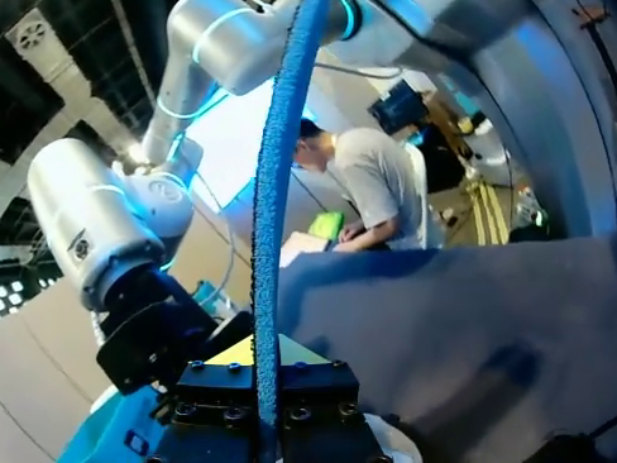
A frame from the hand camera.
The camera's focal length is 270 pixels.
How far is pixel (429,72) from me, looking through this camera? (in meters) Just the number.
0.455
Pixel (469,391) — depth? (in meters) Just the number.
0.180
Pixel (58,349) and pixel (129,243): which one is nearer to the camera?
pixel (129,243)
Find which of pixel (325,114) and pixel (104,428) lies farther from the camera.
pixel (325,114)
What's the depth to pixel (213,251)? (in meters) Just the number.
2.200
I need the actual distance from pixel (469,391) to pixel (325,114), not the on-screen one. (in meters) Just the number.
2.485
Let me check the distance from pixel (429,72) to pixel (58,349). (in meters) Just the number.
2.940
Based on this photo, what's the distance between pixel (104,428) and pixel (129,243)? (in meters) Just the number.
0.806
